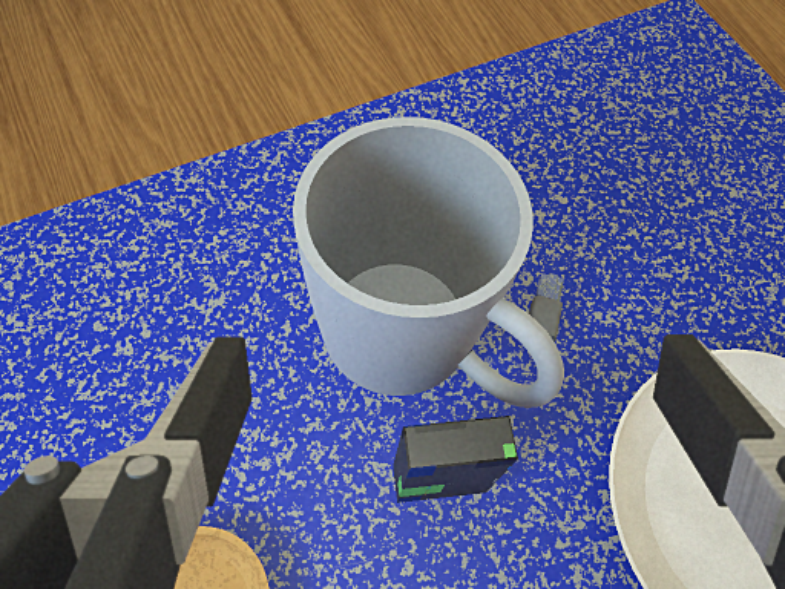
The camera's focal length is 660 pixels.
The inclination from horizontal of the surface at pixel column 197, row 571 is 0°.
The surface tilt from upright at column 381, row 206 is 4°.
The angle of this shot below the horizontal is 63°.
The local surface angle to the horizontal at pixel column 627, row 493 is 30°.
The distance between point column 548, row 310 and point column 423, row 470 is 126 millimetres.
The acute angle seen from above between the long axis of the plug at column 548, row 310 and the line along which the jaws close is 74°.
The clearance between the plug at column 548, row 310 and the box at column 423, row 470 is 66 millimetres.
